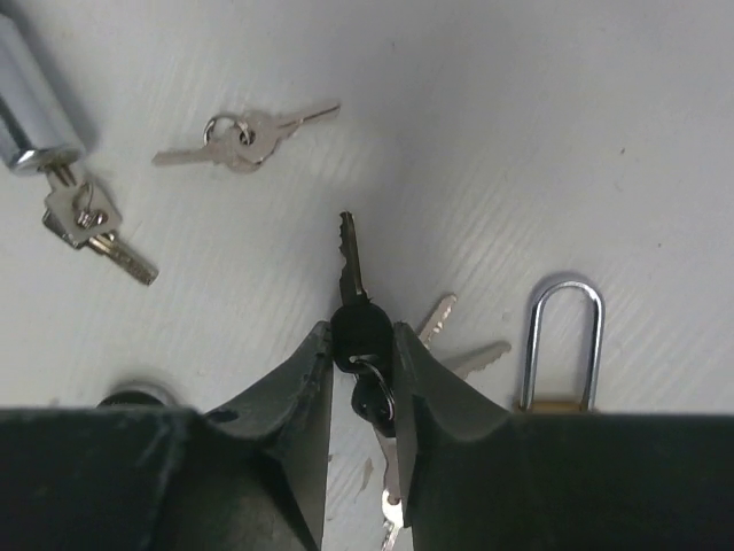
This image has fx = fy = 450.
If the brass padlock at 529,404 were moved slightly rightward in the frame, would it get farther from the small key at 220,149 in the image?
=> Yes
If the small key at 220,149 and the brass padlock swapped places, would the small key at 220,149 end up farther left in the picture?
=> No
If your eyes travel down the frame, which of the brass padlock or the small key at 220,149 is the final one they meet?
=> The brass padlock
